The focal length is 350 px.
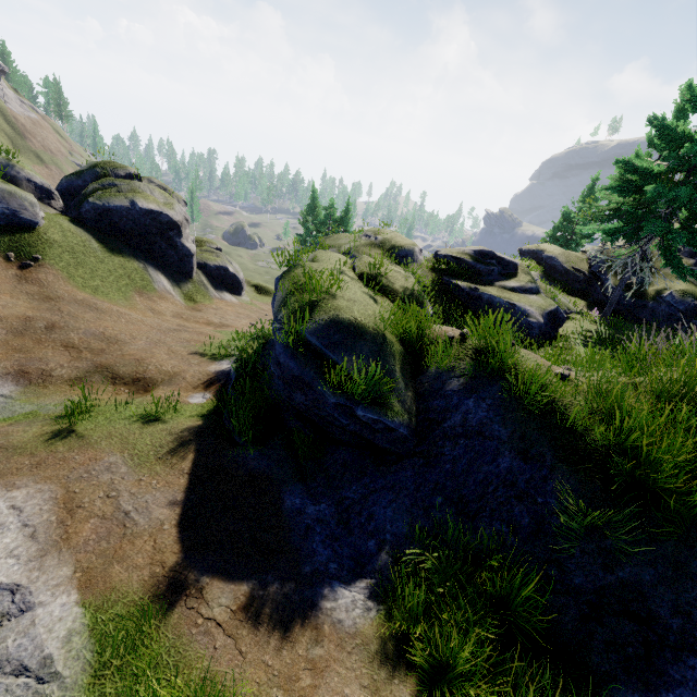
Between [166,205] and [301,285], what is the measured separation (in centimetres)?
1587

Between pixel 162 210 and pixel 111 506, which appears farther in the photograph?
pixel 162 210

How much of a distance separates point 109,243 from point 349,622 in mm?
19014

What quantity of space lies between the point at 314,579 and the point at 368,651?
3.59ft

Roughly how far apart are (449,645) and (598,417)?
12.6ft

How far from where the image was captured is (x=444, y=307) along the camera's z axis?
14312 millimetres

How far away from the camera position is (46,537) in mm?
4836

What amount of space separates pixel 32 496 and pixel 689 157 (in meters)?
22.2

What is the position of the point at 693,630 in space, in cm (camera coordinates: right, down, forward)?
(375, 306, 379)

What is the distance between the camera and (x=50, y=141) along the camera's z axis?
67938mm

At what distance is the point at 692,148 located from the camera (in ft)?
41.6

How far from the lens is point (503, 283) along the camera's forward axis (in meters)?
14.4

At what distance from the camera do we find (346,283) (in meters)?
8.80

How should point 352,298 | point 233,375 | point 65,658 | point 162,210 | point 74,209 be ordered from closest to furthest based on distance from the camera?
point 65,658 → point 352,298 → point 233,375 → point 74,209 → point 162,210

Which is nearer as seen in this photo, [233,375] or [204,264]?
[233,375]

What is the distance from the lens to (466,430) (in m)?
5.89

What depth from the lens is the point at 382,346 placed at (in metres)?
6.48

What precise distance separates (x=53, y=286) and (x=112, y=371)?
6.04 meters

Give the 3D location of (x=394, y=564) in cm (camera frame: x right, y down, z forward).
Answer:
(71, 330, 532)

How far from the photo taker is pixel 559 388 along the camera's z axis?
5344mm

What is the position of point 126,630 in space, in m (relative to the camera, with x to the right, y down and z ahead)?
(-2.55, 3.23, 4.00)

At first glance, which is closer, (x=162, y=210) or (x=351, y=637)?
(x=351, y=637)

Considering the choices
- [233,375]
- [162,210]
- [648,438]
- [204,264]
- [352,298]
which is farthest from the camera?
[204,264]
